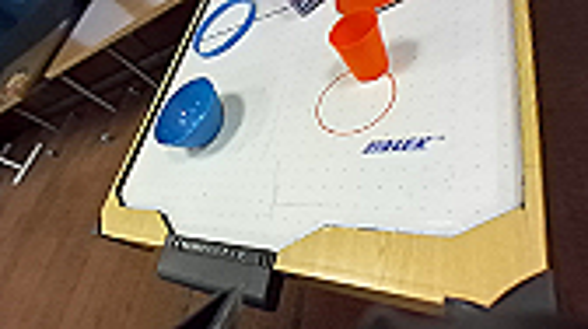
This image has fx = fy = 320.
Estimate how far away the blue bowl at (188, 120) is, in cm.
67.4
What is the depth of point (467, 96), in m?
0.38
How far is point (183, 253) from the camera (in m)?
0.49
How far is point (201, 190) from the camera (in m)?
0.56
